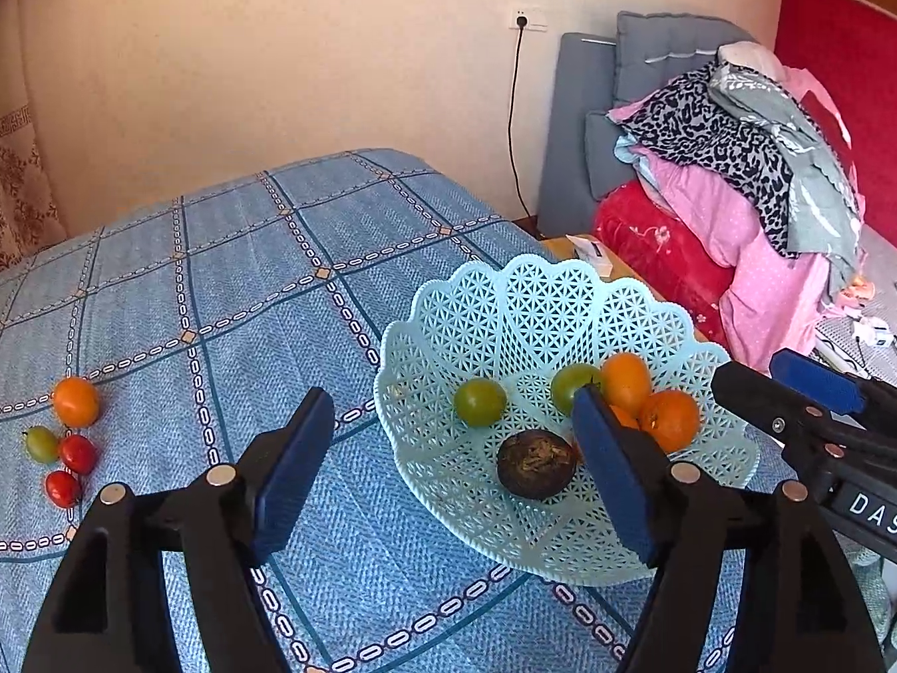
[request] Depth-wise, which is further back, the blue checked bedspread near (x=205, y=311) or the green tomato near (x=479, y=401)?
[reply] The blue checked bedspread
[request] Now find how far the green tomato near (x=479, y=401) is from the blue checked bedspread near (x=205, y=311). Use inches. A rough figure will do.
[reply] Approximately 9 inches
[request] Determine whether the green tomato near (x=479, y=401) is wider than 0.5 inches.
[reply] Yes
